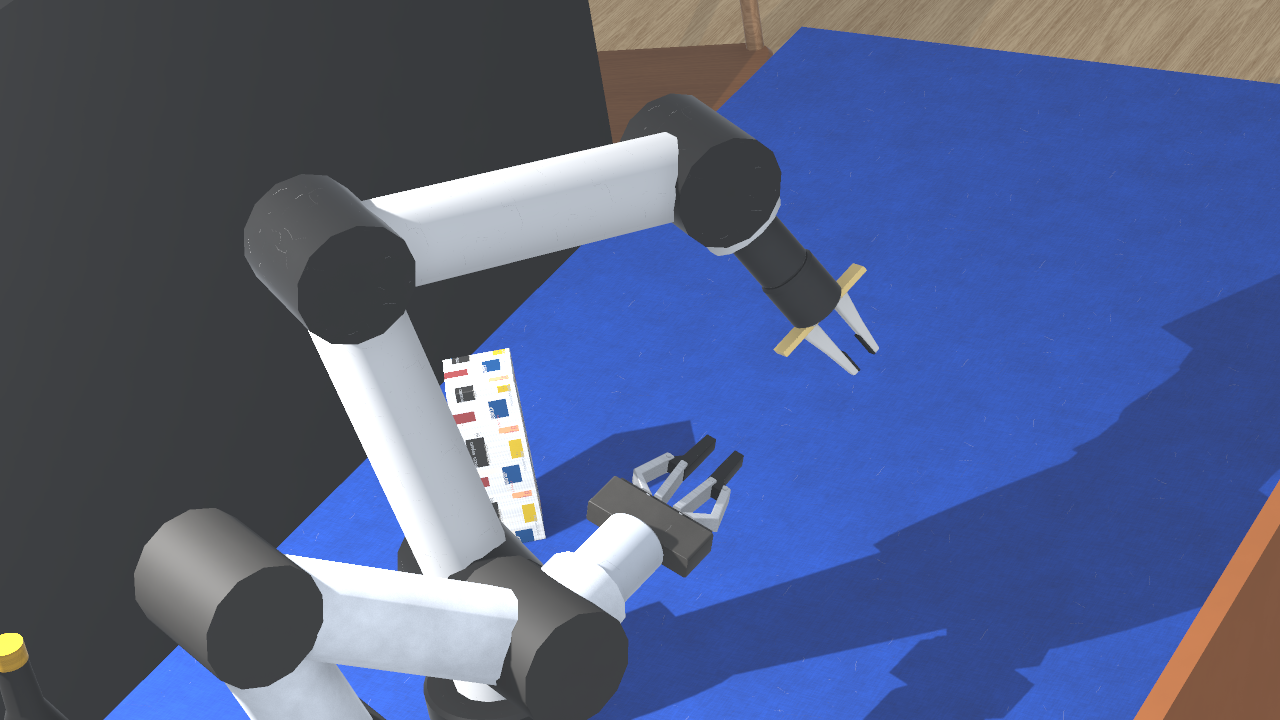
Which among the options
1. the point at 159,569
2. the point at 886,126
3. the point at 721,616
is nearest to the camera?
the point at 159,569

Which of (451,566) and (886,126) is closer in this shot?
(451,566)

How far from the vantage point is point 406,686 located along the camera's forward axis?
273.6cm

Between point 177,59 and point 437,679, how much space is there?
88.6 centimetres

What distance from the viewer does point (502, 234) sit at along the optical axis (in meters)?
2.455

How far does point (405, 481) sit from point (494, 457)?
0.354 m

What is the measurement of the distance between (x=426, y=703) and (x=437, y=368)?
3.756ft

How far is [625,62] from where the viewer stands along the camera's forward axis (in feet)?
14.899

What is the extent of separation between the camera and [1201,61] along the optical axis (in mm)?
5237

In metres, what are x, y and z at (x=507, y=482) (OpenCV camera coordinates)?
(-0.130, 0.120, 2.861)

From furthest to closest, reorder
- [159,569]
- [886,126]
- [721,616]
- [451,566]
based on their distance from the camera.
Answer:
[886,126] > [721,616] > [451,566] > [159,569]

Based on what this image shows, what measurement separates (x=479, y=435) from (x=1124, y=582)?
632mm

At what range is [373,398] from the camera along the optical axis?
2.440 m

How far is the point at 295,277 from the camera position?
7.654 feet

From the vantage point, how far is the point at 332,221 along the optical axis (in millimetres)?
2345

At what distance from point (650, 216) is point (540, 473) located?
1.695 ft

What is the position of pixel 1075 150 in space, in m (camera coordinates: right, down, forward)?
(0.508, -0.244, 3.399)

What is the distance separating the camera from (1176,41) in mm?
5315

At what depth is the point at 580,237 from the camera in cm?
251.8

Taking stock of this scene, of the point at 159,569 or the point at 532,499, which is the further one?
the point at 532,499

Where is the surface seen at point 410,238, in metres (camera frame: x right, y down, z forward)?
(-0.189, -0.100, 2.400)

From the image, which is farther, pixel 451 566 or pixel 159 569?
pixel 451 566

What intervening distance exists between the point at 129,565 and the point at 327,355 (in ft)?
3.125
